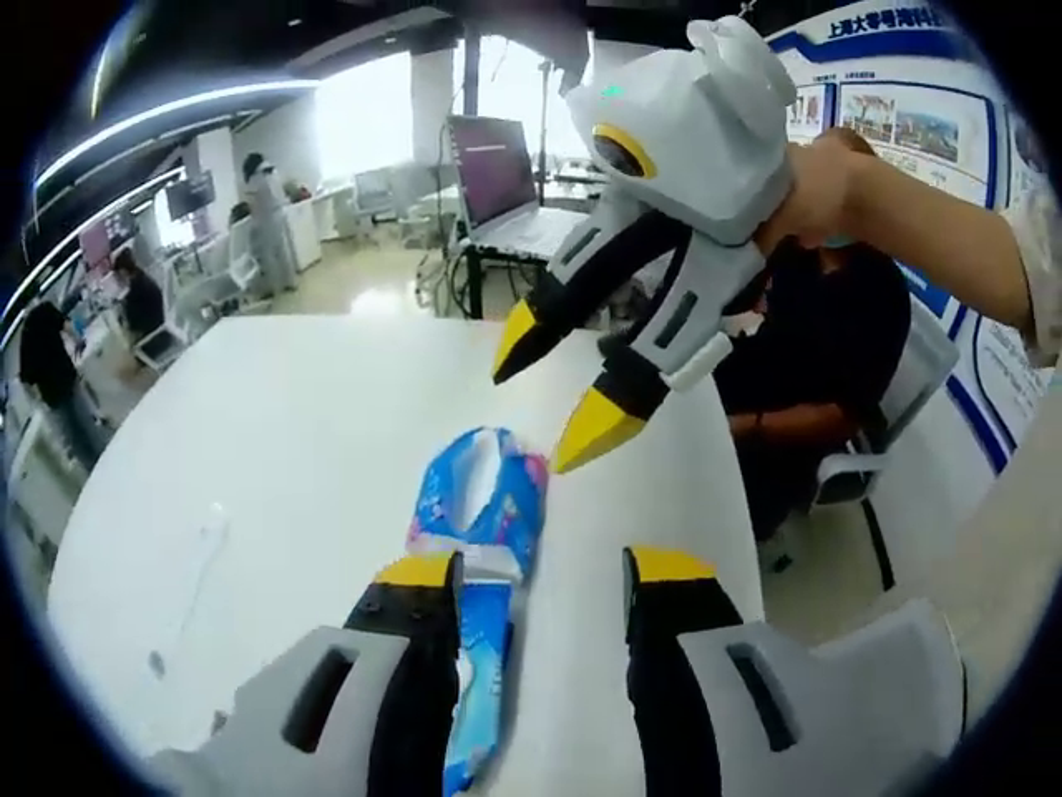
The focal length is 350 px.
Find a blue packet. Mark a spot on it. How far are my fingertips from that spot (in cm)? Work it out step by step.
Where the fingertips would meet: pixel (537, 530), depth ≈ 12.4 cm
Blue packet: pixel (500, 540), depth ≈ 25.3 cm
Ahead = object depth − fingertip depth = 25.3 − 12.4 = 12.9 cm
Right of the fingertips ≈ -3.1 cm
Down from the fingertips ≈ 6.2 cm
Total distance = √(ahead² + right² + down²) = √(12.9² + (-3.1)² + 6.2²) = 14.6 cm
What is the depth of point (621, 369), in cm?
14.4
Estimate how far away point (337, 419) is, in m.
0.398
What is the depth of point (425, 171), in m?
3.462
